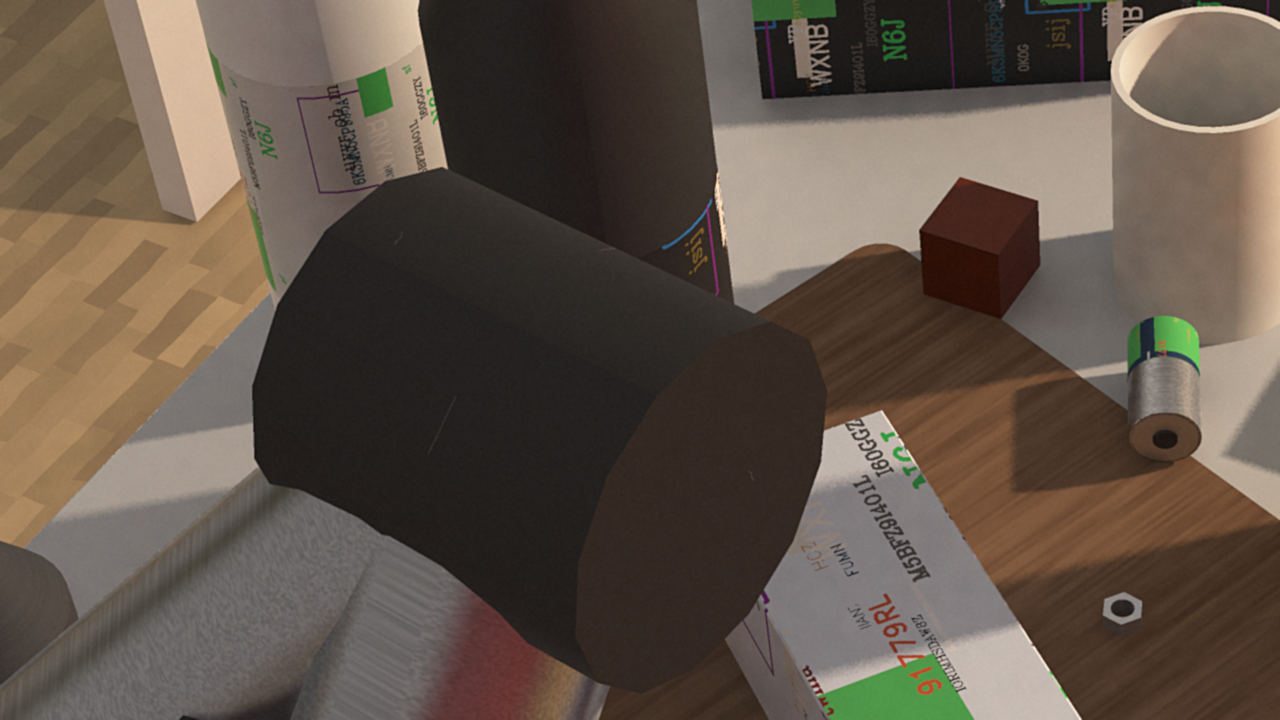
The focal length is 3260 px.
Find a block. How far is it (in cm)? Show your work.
Position in the image: (980, 247)
Opposite edges: (961, 306), (998, 188)
Apparent span = √((998 - 961)² + (306 - 188)²) = 124 px
Actual span ≈ 4.7 cm
Depth = focal length × actual span / apparent span = 3260 × 4.7 / 124 = 123.6 cm
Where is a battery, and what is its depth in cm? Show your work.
Position in the image: (1164, 389)
Opposite edges: (1163, 316), (1165, 462)
Apparent span = √((1165 - 1163)² + (462 - 316)²) = 146 px
Actual span ≈ 5.5 cm
Depth = focal length × actual span / apparent span = 3260 × 5.5 / 146 = 122.8 cm
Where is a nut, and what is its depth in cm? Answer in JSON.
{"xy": [1120, 606], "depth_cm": 112.4}
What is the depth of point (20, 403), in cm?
221.8
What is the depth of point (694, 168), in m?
1.050
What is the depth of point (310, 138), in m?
1.154
